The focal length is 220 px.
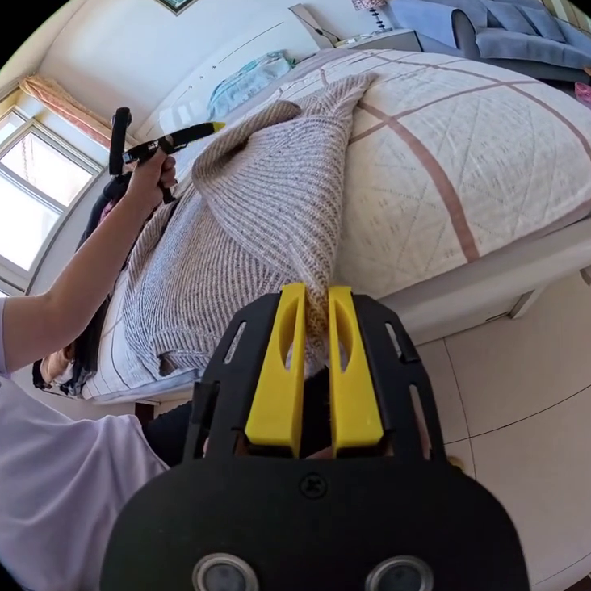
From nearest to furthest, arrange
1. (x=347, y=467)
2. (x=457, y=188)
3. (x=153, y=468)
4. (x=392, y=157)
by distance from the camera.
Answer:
1. (x=347, y=467)
2. (x=457, y=188)
3. (x=392, y=157)
4. (x=153, y=468)

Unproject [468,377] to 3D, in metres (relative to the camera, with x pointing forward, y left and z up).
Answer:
(0.499, -0.498, -0.229)

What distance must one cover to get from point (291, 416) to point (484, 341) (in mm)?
726

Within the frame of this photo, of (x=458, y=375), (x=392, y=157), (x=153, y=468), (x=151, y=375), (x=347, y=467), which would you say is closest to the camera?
(x=347, y=467)

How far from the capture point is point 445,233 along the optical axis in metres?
0.158

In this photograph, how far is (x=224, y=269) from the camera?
26.0 cm

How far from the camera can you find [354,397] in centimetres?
6.5

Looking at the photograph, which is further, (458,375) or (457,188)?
(458,375)

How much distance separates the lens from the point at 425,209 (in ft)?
0.524

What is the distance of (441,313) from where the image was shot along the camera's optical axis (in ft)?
0.738

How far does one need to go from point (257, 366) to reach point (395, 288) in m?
0.156

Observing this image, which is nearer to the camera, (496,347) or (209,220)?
(209,220)

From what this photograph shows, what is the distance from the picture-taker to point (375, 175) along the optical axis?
18.5 cm

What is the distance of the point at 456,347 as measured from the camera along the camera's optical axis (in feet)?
1.823

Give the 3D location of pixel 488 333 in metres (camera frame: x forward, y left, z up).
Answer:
(0.512, -0.578, -0.101)

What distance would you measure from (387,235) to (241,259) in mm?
153

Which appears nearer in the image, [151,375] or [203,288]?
[203,288]

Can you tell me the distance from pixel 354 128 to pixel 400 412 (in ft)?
1.011

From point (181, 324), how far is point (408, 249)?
29.8 centimetres

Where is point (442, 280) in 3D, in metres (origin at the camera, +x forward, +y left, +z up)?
(0.198, -0.149, 0.018)

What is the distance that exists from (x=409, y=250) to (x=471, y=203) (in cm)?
6.8

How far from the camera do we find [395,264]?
183 mm

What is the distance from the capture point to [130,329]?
0.392 m
